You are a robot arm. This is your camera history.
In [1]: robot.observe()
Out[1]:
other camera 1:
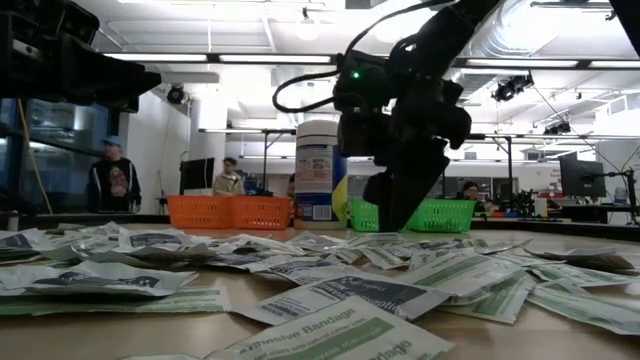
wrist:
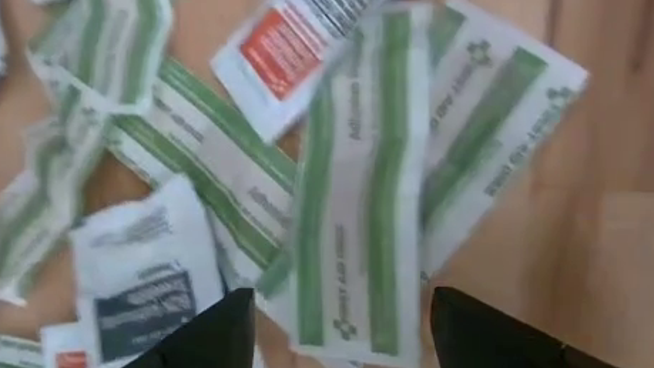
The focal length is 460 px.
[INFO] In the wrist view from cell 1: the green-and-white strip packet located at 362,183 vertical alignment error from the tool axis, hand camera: up 25 mm
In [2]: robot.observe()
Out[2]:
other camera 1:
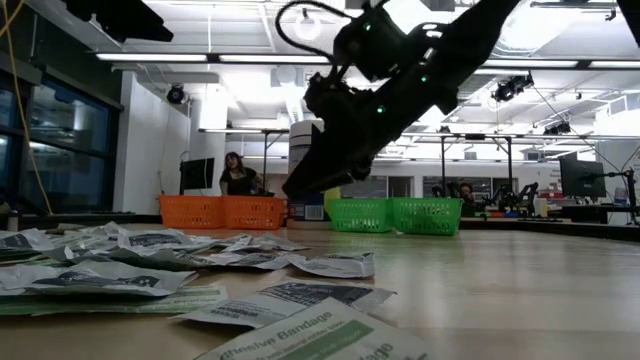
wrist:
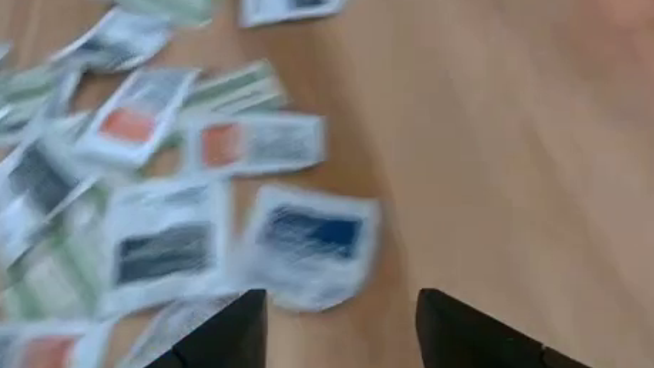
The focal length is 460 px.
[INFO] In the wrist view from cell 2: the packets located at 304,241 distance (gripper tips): 70 mm
